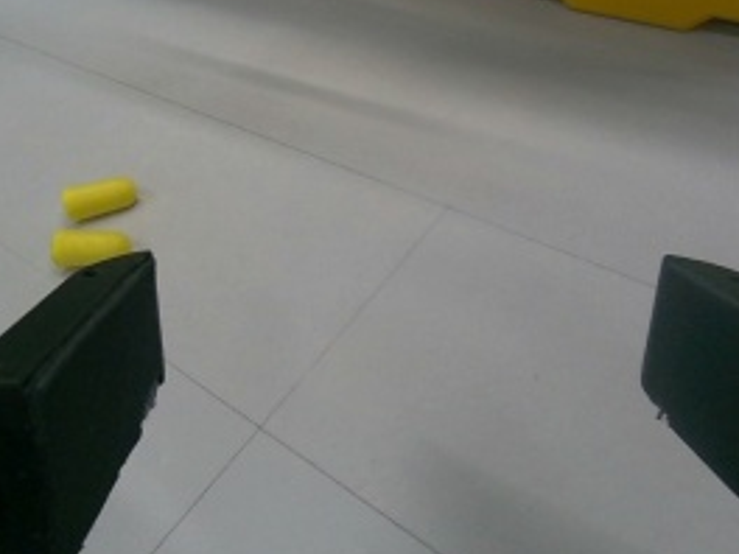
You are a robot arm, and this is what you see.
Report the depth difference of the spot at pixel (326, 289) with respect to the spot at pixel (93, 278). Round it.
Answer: by 10 cm
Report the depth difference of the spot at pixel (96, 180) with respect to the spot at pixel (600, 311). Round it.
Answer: by 4 cm
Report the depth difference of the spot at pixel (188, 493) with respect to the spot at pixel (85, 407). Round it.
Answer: by 8 cm
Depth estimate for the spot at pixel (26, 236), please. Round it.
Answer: 22 cm, roughly.
